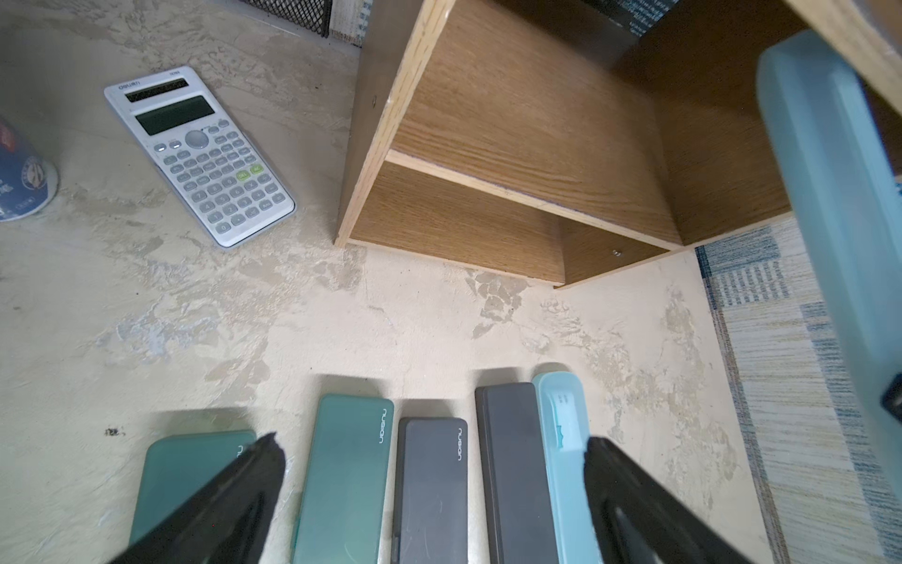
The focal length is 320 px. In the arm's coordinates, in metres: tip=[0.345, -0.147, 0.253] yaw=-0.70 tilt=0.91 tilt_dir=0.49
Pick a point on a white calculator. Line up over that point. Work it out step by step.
White calculator: pixel (200, 157)
Spot straight below the gripper: (333, 418)
Gap right in the picture ≈ -0.139 m
Gap up in the picture ≈ 0.212 m
Picture right, in the arm's axes = (cos(yaw), sin(yaw)) = (cos(-0.70), sin(-0.70)) = (0.765, -0.644)
Picture up, in the arm's axes = (-sin(yaw), cos(yaw)) = (0.644, 0.765)
Move = gap right × picture right + gap up × picture up = -0.139 × (0.765, -0.644) + 0.212 × (0.644, 0.765) = (0.030, 0.252) m
New position = tip + move = (0.345, -0.147) + (0.030, 0.252) = (0.375, 0.105) m
Length of the move = √(0.030² + 0.252²) = 0.254 m
Lined up before moving (within 0.02 m)? 0.254 ≥ 0.02, so no
